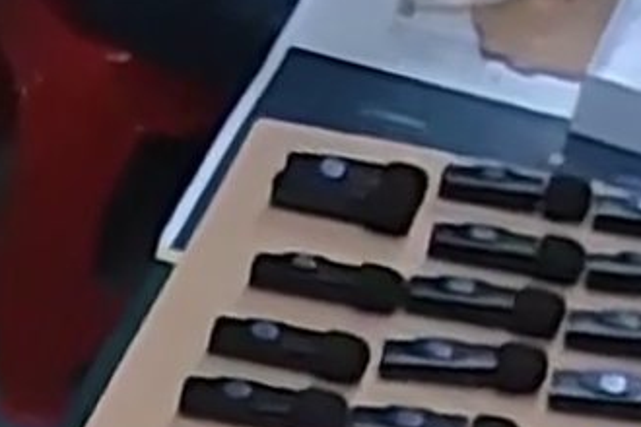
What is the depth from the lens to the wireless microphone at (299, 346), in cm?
63.5
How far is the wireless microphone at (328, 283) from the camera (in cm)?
66.7
